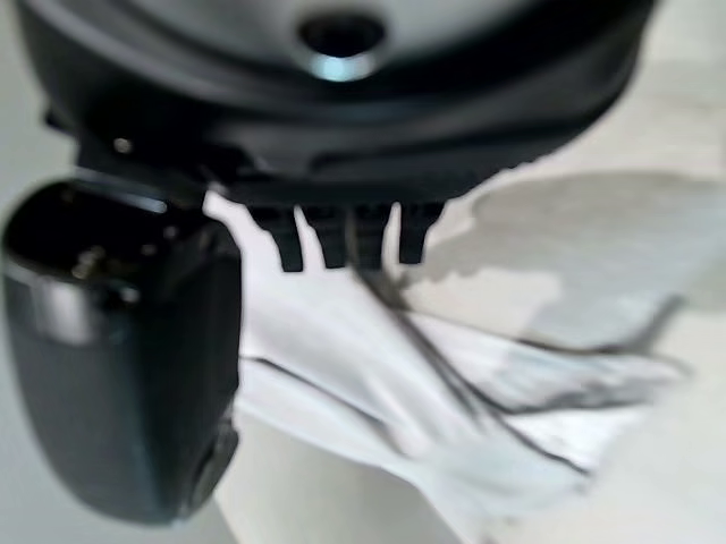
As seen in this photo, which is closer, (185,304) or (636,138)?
(185,304)

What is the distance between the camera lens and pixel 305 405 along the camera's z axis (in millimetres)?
272

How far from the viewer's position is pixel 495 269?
202mm

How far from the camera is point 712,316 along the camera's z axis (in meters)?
0.239

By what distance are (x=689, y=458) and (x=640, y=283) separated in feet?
0.655

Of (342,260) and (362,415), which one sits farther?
(362,415)

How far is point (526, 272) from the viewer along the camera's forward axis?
0.624 ft

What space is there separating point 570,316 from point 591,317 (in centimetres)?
1.0

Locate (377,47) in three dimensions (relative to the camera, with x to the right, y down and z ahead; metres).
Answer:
(0.002, -0.031, 0.044)

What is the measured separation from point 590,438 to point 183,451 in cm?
26.7

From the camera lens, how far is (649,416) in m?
0.271

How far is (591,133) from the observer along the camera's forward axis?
0.566 ft

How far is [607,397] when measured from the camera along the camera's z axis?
8.49 inches

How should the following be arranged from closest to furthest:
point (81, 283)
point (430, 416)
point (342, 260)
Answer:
point (81, 283)
point (342, 260)
point (430, 416)

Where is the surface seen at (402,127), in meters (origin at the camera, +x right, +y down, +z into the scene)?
(0.006, -0.024, 0.052)

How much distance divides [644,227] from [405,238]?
11.4 cm

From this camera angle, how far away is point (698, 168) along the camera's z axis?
0.140 m

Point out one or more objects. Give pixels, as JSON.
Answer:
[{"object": "garment", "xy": [453, 397]}]
